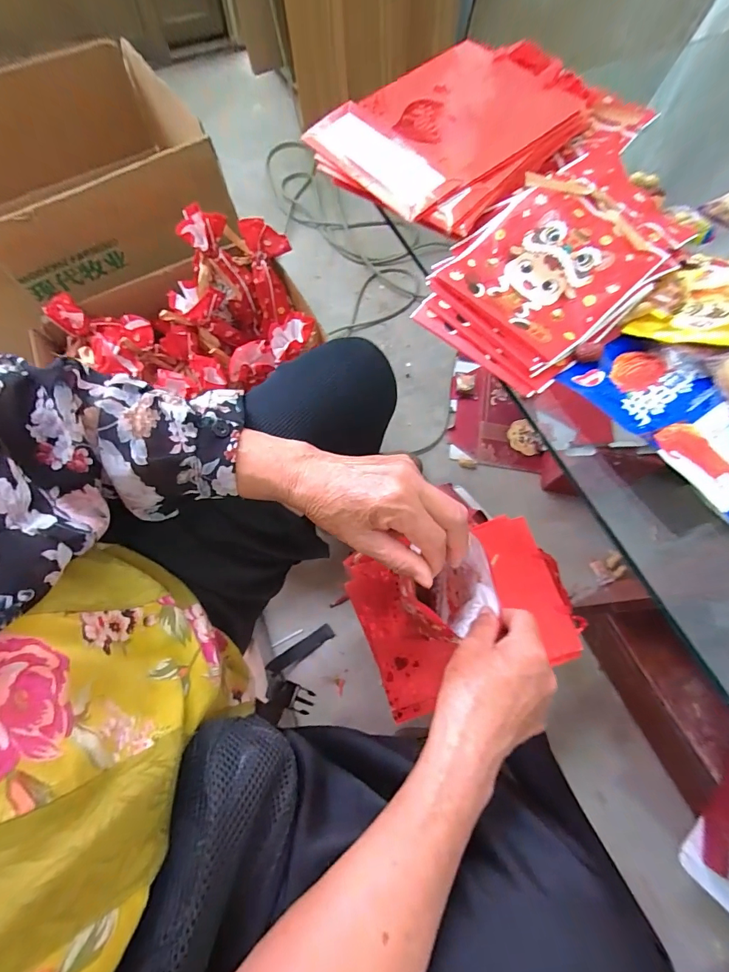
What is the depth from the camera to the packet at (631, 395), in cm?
34.7
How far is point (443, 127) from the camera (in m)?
0.43
